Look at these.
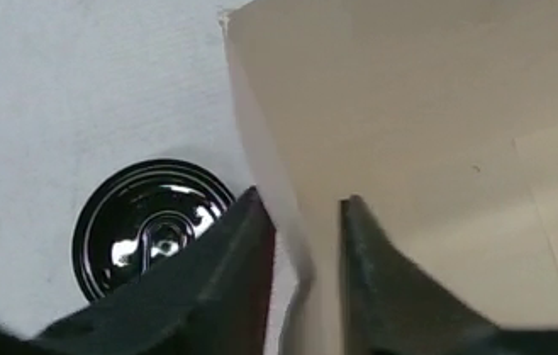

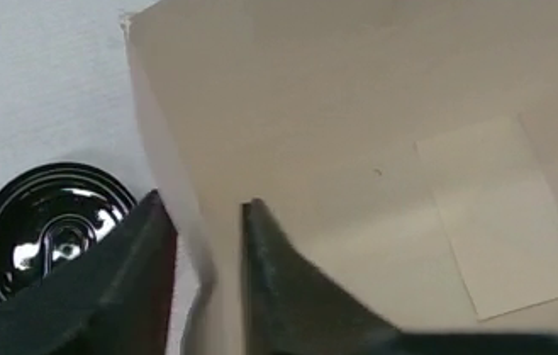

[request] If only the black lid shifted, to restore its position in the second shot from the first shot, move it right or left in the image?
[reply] left
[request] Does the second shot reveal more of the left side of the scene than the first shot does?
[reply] no
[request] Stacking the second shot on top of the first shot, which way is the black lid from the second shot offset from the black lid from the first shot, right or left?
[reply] left
